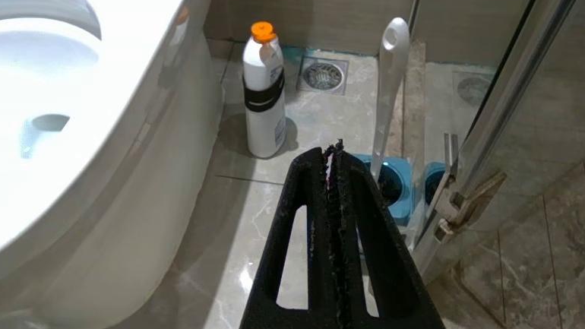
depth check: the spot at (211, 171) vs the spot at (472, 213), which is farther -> the spot at (211, 171)
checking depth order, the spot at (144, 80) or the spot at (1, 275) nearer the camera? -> the spot at (1, 275)
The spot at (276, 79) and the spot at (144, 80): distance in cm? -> 32.8 cm
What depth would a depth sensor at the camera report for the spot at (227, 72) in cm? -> 106.4 cm
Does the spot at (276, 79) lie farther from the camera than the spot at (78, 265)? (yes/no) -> yes
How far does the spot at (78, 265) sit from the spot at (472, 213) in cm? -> 42.7 cm
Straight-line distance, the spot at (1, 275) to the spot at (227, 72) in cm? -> 74.4 cm
